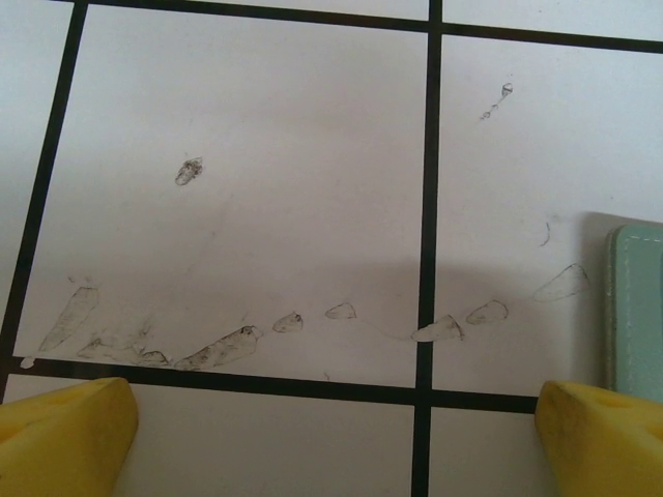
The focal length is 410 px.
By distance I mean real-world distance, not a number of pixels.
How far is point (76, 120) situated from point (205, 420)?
0.084m

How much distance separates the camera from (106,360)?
0.316 ft

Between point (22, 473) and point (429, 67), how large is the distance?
12.4cm

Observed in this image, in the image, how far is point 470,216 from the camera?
0.345 feet

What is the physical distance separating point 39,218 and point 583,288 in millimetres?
138

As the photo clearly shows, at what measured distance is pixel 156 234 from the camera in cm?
10.2

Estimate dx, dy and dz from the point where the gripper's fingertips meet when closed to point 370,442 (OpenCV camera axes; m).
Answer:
(0.008, 0.010, 0.001)

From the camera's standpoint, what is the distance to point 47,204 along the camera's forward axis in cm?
10.3

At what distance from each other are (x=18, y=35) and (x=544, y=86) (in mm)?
145

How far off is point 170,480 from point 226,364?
0.028 meters

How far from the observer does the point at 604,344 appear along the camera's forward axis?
0.326 feet

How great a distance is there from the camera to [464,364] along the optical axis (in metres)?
0.098

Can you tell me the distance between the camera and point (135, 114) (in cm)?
10.8

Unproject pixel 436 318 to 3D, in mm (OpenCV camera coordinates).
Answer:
(26, 17, 100)

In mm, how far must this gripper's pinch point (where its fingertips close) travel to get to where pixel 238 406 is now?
23

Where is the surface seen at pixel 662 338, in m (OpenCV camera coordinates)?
(0.079, 0.021, 0.096)

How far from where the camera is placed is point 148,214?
10.3 centimetres

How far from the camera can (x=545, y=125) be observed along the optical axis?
11.0 centimetres

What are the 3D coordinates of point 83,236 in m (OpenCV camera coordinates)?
(-0.062, -0.004, 0.102)

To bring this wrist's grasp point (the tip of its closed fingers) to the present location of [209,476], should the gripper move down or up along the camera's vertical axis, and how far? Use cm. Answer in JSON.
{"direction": "down", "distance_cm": 1.7}

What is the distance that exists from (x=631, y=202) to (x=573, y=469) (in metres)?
0.069

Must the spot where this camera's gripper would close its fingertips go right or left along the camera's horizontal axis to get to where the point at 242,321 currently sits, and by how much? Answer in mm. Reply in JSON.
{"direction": "left", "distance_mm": 22}
